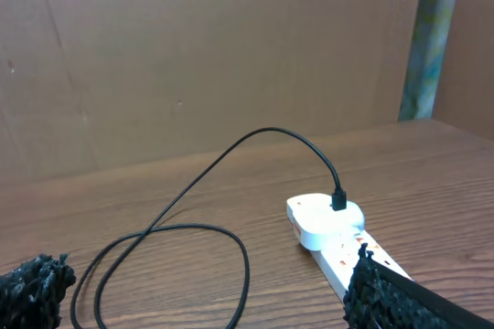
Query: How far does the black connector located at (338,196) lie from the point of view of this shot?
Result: ~30.2 cm
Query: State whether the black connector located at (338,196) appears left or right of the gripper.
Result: Right
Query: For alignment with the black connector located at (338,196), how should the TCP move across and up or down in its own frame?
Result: 13.1 cm right, 8.5 cm down
